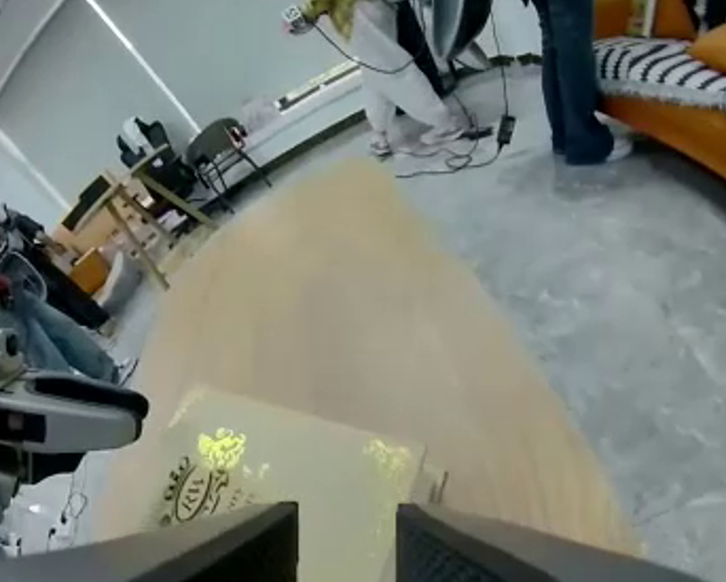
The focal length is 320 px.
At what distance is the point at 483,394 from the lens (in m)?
0.185

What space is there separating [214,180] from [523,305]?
9.384 feet

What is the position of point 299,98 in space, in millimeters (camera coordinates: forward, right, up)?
(2648, -533, 1703)

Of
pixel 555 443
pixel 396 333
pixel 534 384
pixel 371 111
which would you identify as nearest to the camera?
pixel 555 443

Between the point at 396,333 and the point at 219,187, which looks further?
the point at 219,187

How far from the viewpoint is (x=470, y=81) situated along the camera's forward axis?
231.2 cm

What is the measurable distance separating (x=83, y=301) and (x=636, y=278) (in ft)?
10.167

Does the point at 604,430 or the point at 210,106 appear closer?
the point at 604,430

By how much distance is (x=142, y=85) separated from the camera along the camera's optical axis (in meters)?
2.305

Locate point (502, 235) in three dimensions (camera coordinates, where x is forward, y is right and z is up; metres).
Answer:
(0.952, 0.426, 0.177)

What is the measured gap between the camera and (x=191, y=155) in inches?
101.54

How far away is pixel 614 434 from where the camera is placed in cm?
45.6

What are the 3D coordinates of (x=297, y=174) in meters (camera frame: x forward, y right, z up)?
(2.439, -0.497, 0.911)

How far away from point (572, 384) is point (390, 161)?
1.509 meters

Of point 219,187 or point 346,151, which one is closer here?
point 346,151

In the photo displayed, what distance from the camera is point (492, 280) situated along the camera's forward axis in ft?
2.791

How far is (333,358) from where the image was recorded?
0.270m

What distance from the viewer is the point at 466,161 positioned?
1.379 meters

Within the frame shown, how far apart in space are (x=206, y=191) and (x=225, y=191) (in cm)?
18.5

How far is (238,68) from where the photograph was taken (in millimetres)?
2423

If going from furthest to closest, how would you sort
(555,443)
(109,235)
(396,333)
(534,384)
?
1. (109,235)
2. (396,333)
3. (534,384)
4. (555,443)

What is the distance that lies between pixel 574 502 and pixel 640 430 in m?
0.526

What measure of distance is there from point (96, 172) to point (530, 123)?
3642mm
